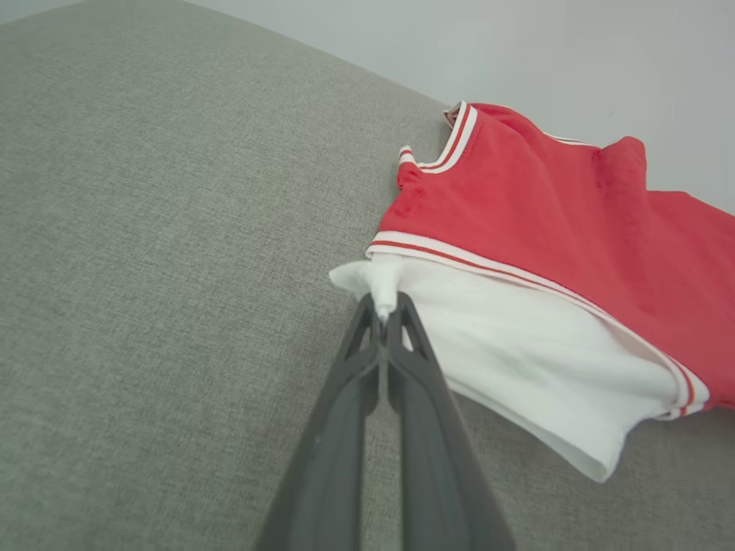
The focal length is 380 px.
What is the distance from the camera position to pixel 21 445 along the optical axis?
120mm

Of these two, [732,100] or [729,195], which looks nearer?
[732,100]

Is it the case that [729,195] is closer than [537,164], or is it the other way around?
[537,164]

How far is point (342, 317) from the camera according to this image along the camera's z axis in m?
0.17

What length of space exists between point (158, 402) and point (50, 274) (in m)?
0.07

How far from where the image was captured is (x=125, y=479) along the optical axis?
0.12 m

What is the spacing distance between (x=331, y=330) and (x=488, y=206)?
0.13 m

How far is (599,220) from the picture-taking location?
0.890 feet

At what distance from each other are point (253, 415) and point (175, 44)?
0.970 ft

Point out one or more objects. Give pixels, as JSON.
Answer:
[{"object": "white sleeve", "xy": [540, 351]}]

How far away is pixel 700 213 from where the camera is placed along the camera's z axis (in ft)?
0.99

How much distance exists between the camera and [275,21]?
51.4 cm

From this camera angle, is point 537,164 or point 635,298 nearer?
point 635,298

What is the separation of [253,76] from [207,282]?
0.19 m

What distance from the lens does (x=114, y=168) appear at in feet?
0.60

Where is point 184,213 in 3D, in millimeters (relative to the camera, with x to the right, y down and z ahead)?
(-87, -30, 178)

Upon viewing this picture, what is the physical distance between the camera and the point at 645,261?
0.808 ft

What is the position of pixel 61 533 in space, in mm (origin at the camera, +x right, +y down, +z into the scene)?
(-95, 80, 114)
